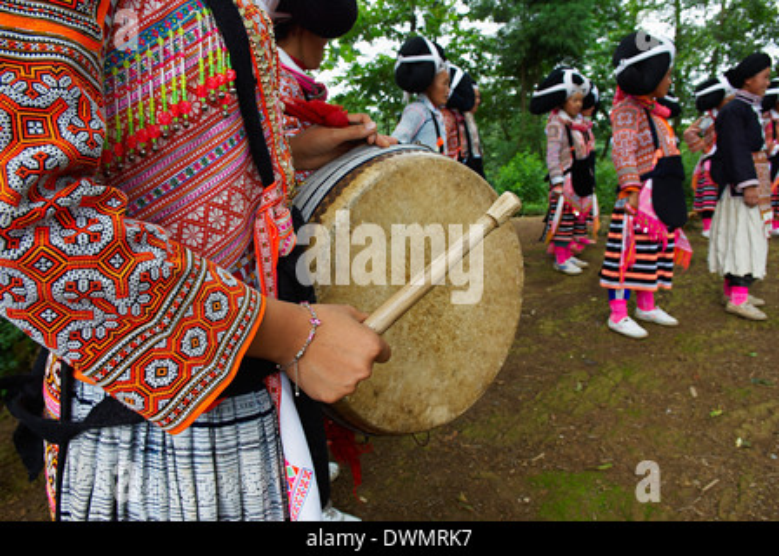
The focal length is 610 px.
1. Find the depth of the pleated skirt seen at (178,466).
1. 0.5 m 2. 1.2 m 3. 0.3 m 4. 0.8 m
4
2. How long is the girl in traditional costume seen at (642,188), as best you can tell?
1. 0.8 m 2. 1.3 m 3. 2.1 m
2
